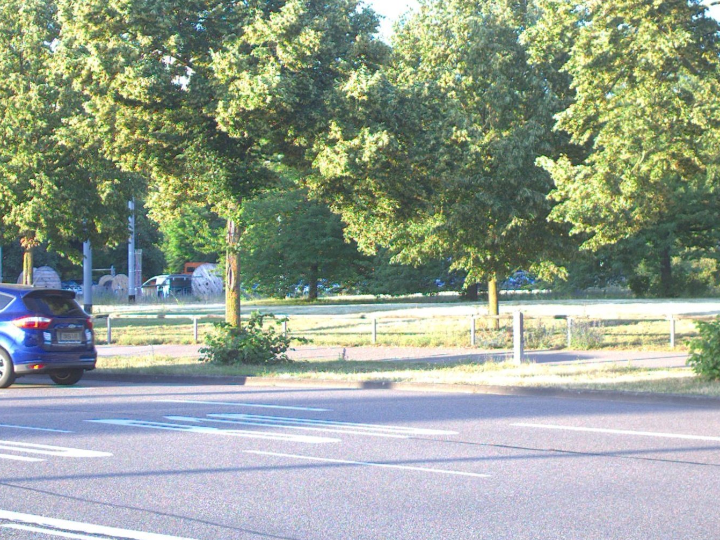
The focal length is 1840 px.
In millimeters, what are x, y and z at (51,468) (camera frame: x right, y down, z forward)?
(-2549, 1633, 15170)

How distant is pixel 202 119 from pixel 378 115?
3.40 metres

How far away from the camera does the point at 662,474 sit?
15.2 meters

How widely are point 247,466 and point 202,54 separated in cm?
1718

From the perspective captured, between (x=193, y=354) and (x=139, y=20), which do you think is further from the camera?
(x=193, y=354)

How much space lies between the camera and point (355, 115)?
103 ft

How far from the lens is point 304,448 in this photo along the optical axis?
17.3m

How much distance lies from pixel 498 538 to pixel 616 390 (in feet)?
46.8

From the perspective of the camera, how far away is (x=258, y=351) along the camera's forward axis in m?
32.5

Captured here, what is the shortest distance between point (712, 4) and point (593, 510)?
15.3 meters

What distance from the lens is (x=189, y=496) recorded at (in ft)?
43.4

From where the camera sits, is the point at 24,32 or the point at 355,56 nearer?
the point at 355,56

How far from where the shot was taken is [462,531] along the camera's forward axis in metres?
11.5

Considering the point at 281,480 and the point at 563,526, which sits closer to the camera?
the point at 563,526

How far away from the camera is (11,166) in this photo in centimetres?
4450

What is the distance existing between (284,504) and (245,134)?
66.4 ft

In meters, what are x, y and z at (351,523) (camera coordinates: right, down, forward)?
(-0.06, 1.63, 11.87)

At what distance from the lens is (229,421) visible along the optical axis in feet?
68.8

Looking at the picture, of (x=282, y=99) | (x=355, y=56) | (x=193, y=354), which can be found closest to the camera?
(x=282, y=99)

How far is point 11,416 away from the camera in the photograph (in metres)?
21.5

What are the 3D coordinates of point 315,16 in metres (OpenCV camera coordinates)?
(-0.76, -4.28, 31.33)

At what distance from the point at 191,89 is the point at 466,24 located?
9.22 metres

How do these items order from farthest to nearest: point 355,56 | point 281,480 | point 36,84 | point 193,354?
point 36,84 → point 193,354 → point 355,56 → point 281,480
